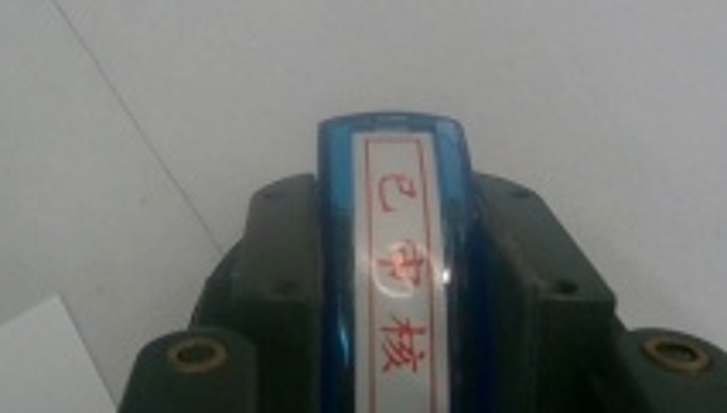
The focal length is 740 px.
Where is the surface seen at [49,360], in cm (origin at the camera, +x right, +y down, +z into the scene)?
(-6.3, 3.1, 14.4)

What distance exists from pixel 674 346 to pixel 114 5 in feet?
0.495

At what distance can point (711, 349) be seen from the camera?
2.93 inches

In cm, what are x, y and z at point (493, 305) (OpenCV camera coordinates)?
(1.5, 1.1, 8.5)

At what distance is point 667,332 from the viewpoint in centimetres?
7.6

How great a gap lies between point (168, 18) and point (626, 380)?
14.3 centimetres

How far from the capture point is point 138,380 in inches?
2.60

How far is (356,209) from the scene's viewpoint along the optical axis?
3.47 inches

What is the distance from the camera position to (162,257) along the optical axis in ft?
0.506

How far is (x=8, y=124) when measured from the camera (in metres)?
0.163

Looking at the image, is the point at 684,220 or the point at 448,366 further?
the point at 684,220

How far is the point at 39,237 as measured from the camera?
154 mm

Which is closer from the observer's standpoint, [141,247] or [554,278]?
[554,278]

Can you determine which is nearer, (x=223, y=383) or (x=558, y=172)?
(x=223, y=383)

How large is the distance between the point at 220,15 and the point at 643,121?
103 mm

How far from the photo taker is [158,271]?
0.502 feet

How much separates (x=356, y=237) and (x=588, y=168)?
9.7cm

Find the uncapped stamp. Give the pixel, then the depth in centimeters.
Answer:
(404, 302), 8.5 centimeters
